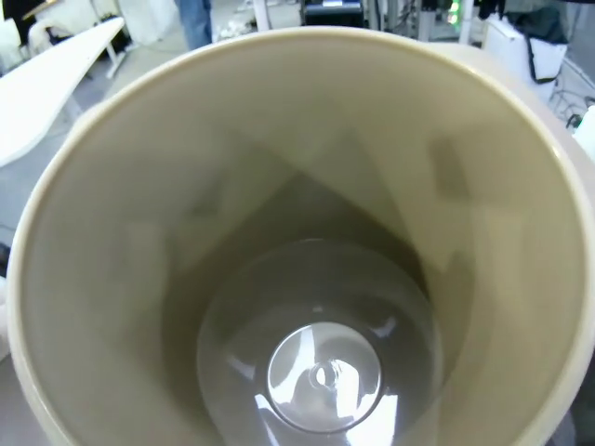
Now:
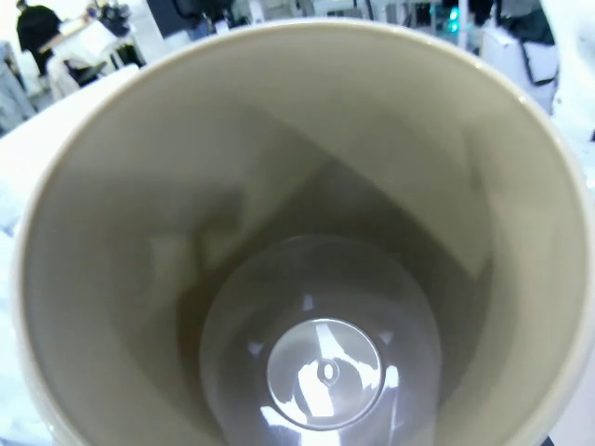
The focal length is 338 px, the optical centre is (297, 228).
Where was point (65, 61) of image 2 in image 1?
[47, 28]
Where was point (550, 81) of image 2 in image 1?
[552, 80]
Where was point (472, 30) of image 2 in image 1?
[476, 22]
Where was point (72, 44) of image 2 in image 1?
[55, 11]
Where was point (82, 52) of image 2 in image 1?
[65, 20]
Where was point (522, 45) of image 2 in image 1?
[529, 40]
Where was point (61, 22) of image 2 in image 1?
out of view
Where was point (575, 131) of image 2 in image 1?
out of view
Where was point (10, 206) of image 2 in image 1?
out of view
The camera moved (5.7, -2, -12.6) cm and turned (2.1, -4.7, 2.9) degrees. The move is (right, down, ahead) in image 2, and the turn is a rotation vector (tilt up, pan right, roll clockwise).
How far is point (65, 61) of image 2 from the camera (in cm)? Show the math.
In image 1: (47, 28)
Lens distortion: too large to triangulate
Depth by eye ≈ 268.5 cm
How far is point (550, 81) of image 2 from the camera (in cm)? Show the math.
In image 1: (552, 80)
Lens distortion: too large to triangulate
Depth by eye ≈ 157.9 cm
